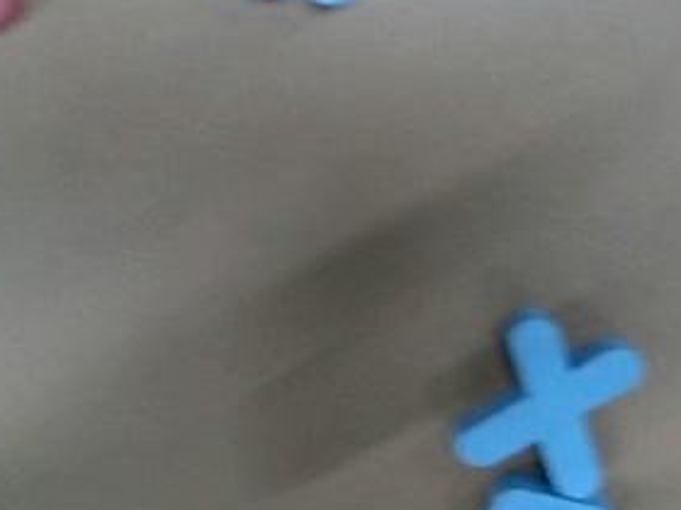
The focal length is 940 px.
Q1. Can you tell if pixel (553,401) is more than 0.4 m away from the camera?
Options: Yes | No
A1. No

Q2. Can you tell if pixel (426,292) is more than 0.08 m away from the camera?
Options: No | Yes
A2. Yes

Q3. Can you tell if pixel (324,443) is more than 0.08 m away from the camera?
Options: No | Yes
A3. Yes

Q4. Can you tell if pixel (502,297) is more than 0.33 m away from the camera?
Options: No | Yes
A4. No

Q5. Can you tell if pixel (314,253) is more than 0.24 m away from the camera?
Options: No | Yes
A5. No

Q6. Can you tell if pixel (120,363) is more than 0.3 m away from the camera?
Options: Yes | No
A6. No

